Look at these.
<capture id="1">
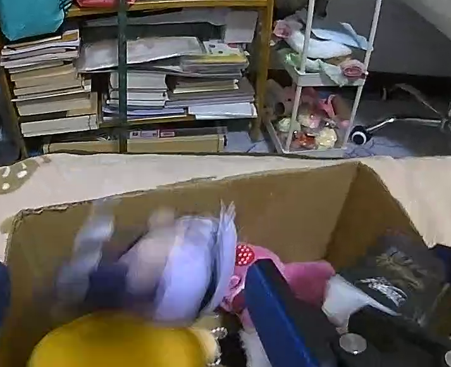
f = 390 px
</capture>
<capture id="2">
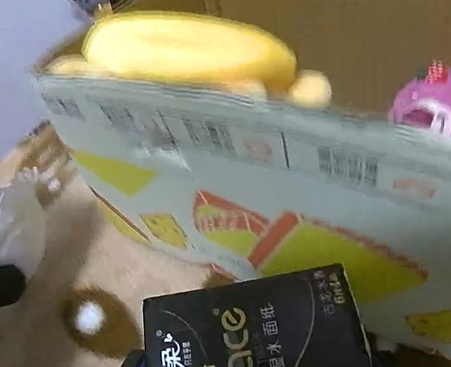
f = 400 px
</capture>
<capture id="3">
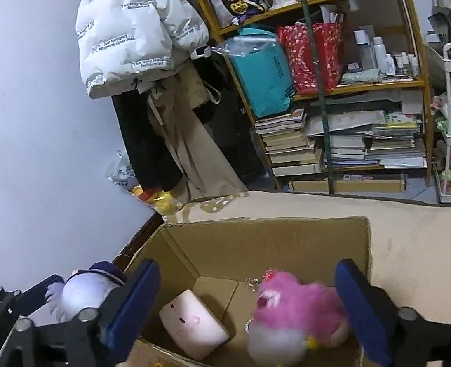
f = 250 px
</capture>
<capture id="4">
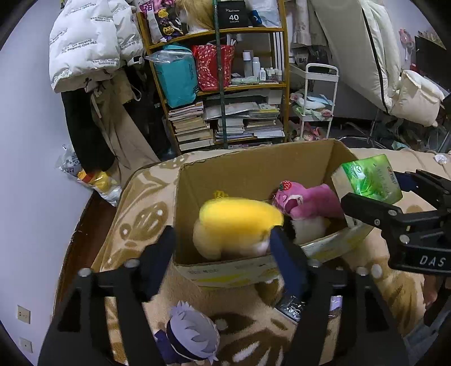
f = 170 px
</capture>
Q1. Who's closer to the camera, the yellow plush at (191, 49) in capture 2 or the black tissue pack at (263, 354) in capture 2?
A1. The black tissue pack

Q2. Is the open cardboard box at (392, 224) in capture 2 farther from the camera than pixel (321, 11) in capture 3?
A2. No

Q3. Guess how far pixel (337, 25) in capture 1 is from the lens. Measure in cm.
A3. 97.5 cm

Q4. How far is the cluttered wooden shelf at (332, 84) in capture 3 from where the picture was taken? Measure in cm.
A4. 76.2 cm

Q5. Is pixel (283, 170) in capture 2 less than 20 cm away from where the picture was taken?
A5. Yes

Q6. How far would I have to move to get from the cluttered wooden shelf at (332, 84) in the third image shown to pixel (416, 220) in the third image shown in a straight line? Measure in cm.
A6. 62.8 cm

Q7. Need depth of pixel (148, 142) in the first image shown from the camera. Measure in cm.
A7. 106.4 cm

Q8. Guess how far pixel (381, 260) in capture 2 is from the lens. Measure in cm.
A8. 11.5 cm

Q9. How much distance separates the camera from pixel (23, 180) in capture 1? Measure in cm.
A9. 39.5 cm

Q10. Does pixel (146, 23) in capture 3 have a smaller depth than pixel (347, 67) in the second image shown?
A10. No

